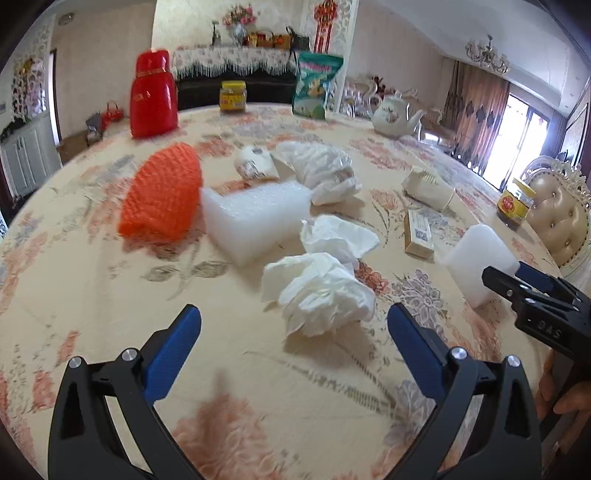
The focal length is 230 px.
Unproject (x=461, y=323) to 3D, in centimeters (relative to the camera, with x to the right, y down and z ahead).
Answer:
(15.6, 7.6, 16.3)

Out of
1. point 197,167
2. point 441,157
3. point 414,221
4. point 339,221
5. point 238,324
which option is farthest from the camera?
point 441,157

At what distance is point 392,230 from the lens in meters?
0.257

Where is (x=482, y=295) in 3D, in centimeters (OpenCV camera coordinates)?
(18.7, 5.2, 16.5)

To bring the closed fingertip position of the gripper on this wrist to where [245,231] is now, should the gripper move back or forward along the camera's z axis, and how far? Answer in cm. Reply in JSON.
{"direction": "forward", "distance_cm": 3.3}

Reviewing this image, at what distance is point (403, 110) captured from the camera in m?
0.588

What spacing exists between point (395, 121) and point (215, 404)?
30.66 inches

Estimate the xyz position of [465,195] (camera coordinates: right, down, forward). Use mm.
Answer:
(395, -112, 413)

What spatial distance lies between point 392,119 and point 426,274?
60.2cm

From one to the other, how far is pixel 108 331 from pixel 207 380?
0.286 feet

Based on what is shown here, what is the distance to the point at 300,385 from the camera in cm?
12.1

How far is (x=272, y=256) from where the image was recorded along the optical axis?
201 mm

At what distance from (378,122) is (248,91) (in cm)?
183.4

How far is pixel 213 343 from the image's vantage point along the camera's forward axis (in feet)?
0.440

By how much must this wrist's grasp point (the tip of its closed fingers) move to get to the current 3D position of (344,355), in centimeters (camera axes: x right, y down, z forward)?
(3.4, 4.2, 0.9)

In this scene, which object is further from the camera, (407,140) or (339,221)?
(407,140)

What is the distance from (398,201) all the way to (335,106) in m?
2.305

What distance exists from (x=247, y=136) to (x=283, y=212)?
1.170 ft

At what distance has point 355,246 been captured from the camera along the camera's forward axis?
175mm

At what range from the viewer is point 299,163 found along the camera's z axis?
0.845 feet

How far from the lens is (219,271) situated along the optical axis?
0.180 metres

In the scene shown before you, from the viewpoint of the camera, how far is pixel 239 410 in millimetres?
104

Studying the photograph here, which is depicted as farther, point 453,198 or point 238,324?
point 453,198

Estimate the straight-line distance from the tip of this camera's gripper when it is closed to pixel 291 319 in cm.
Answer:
1.1

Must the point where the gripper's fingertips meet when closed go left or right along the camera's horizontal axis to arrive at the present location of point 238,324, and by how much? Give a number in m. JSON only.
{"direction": "left", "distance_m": 0.039}

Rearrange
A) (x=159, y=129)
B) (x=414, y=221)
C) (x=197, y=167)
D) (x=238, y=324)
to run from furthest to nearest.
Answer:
(x=159, y=129), (x=414, y=221), (x=197, y=167), (x=238, y=324)

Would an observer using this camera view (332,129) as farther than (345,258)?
Yes
